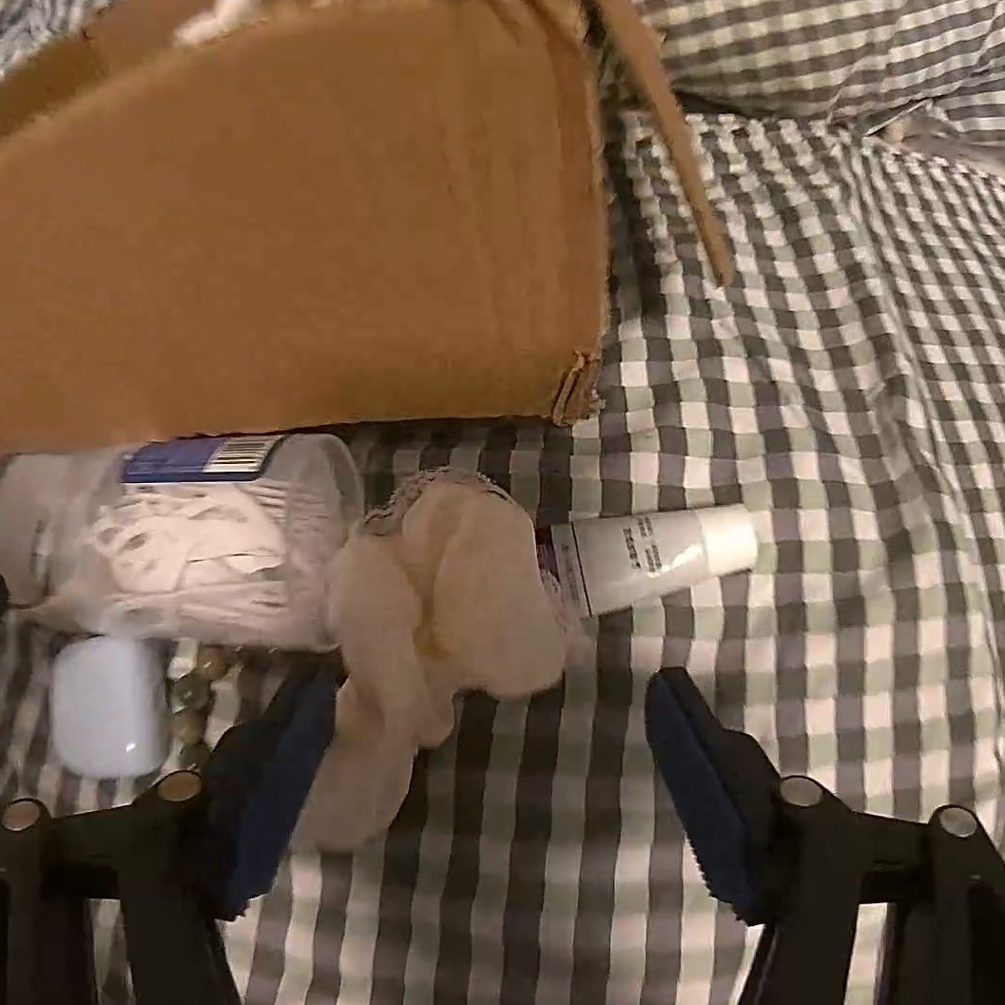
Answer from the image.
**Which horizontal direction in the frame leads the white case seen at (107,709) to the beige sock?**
right

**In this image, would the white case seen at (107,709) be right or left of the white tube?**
left

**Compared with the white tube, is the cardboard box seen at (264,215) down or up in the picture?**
up

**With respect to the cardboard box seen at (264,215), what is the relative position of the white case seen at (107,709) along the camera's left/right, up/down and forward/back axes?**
8 centimetres to the left, 12 centimetres down and 5 centimetres forward

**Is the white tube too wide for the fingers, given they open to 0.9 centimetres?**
yes

